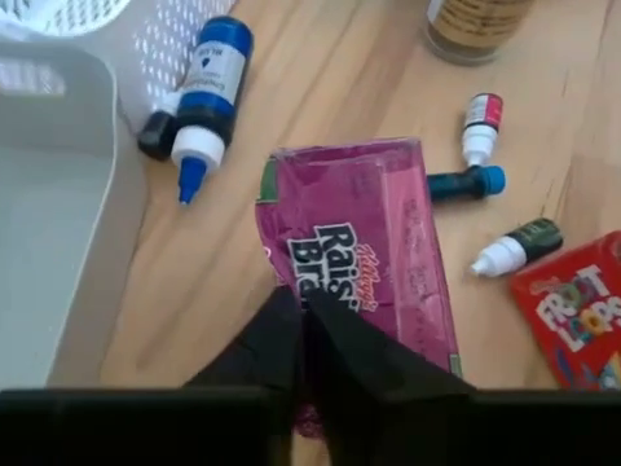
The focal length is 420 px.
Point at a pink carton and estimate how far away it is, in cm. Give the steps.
Location: (344, 212)
Edge pixels: (279, 278), (439, 249)
Size in pixels = √((439 − 279)² + (278 − 249)²) = 163 px
Real size ≈ 4.2 cm
Depth = focal length × real size ÷ size in pixels = 420 × 4.2 ÷ 163 = 10.8 cm
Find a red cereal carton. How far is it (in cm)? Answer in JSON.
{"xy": [594, 298], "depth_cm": 16.7}
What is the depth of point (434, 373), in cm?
6.3
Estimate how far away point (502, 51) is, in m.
0.262
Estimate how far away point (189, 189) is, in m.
0.217
